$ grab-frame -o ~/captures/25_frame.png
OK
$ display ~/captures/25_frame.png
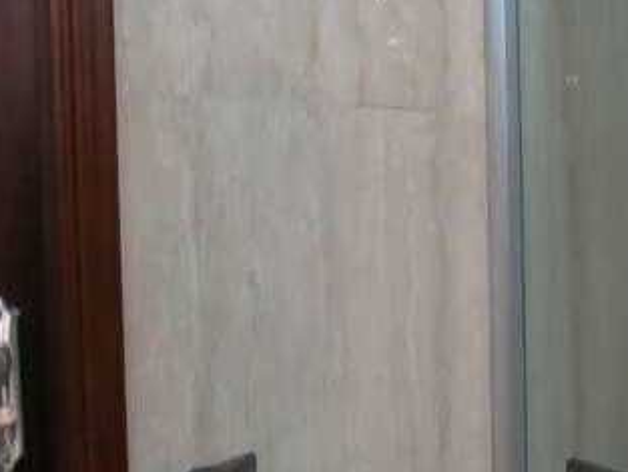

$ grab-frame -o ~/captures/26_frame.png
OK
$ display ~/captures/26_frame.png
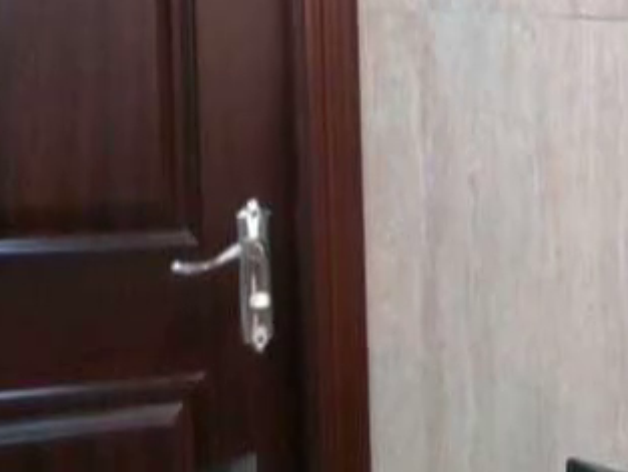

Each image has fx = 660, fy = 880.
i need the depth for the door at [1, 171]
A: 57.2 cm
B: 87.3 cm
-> B
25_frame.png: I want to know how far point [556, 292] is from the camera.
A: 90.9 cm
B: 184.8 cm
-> A
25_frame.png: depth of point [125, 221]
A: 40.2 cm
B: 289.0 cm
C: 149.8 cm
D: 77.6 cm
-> D
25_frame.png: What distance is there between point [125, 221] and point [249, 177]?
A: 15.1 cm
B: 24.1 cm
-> A
